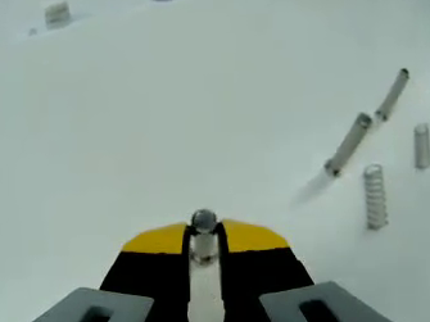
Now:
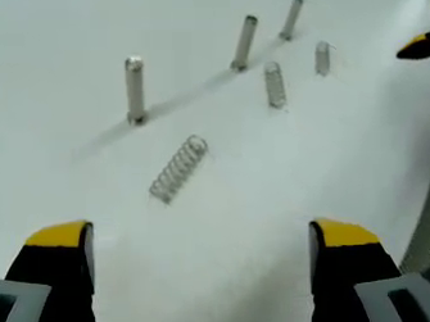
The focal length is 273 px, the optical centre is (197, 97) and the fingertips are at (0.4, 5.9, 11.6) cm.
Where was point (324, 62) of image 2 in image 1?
[424, 150]
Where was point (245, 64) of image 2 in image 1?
[342, 167]
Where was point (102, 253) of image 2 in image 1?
out of view
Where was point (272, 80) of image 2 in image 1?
[373, 192]
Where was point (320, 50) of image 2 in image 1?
[419, 133]
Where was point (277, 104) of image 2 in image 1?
[378, 225]
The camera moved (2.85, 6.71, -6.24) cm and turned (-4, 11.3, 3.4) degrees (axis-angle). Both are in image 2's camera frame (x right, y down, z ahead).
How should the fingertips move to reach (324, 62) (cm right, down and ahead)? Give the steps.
Match in image 1: (424, 150)
Lens distortion: too large to triangulate
Estimated depth: about 29.3 cm
Right of the camera: about 14.8 cm
Down from the camera: about -4.1 cm
From the fingertips = (right, down, depth) - fingertips = (14.8, -4.1, 29.3) - (0.4, 5.9, 11.6) = (14.4, -10.0, 17.7) cm
Would closing now pinch that exact spot? no
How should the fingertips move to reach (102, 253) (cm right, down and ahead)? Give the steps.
Match in image 1: out of view, so can't triangulate
Estimated depth: about 13.9 cm
Right of the camera: about -5.8 cm
Down from the camera: about 9.5 cm
From the fingertips = (right, down, depth) - fingertips = (-5.8, 9.5, 13.9) - (0.4, 5.9, 11.6) = (-6.2, 3.6, 2.3) cm
Would closing now pinch that exact spot? no
